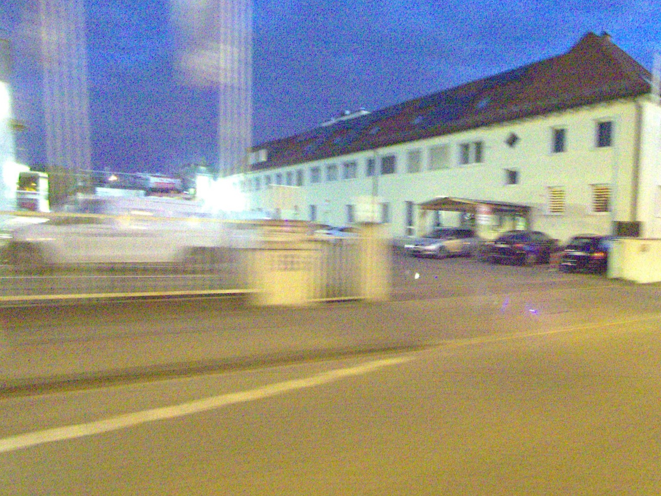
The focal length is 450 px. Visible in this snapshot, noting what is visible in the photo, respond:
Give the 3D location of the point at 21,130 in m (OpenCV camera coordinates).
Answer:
(-22.46, -8.21, 34.36)

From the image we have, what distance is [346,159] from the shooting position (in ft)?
123

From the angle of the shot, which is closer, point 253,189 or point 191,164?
point 253,189

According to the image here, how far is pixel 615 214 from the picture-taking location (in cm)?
1967

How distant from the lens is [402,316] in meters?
7.83

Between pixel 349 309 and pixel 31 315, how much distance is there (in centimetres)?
482

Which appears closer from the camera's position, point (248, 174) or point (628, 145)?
point (628, 145)

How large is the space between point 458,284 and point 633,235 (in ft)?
22.8

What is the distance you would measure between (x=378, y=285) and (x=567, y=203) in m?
16.9

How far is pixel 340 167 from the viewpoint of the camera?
38202 mm

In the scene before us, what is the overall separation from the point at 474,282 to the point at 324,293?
5.39 metres

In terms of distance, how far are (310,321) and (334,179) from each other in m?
33.0

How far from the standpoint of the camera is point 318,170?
41.6 metres

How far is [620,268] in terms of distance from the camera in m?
14.2

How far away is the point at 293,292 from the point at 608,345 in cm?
514

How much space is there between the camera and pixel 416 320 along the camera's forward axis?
25.1 feet

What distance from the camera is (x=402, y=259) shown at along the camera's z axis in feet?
67.4

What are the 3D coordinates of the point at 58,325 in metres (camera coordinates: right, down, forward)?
(-3.74, 1.03, 6.48)

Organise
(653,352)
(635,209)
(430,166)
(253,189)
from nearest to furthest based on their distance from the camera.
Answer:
(653,352), (635,209), (430,166), (253,189)

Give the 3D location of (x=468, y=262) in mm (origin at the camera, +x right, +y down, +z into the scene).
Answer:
(6113, 635, 19418)

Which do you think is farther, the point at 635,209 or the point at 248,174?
the point at 248,174

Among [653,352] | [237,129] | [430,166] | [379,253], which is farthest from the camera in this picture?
[430,166]

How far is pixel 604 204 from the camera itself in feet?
67.2
